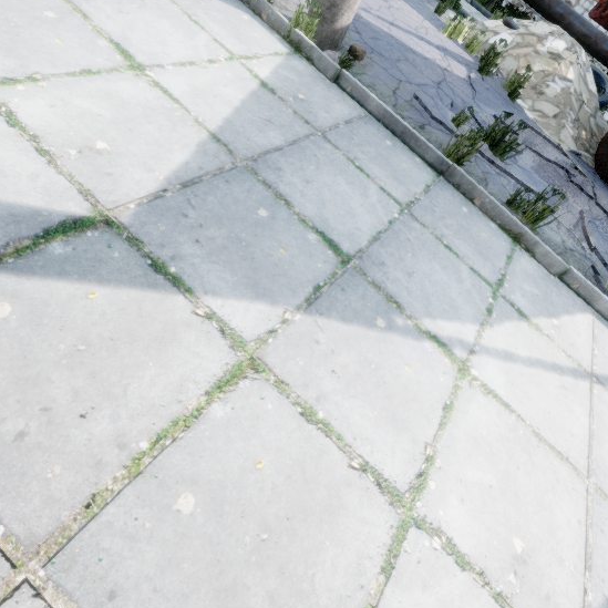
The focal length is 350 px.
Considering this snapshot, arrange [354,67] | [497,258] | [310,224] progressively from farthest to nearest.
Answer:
[354,67] → [497,258] → [310,224]

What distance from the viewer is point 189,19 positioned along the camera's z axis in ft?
10.3

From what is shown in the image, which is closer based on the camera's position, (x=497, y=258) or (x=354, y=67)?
(x=497, y=258)

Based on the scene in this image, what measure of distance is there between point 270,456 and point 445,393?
45.1 inches

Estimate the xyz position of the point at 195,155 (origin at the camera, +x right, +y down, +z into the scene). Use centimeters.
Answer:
(-69, -94, 223)

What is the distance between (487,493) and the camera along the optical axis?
184 centimetres

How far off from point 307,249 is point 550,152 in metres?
5.76

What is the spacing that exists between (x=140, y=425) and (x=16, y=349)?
53 cm

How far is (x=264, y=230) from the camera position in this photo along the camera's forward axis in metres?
2.14

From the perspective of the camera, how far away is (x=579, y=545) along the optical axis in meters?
1.91

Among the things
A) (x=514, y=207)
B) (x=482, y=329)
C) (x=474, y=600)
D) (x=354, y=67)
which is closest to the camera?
(x=474, y=600)

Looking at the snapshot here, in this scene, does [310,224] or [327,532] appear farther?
[310,224]

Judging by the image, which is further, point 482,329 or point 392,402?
point 482,329

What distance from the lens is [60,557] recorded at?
1.05 meters

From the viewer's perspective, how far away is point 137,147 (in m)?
2.06

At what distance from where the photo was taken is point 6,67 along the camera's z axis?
195 cm

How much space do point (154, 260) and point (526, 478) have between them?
2.32m

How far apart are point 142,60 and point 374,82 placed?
2806mm

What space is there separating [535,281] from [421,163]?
5.17ft

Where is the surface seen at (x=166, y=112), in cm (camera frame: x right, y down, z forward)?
(-91, -127, 234)

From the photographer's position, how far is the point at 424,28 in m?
6.98

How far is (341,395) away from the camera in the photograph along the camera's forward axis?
1.77 metres

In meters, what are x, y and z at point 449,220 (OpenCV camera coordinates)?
(1.30, -0.75, 3.21)
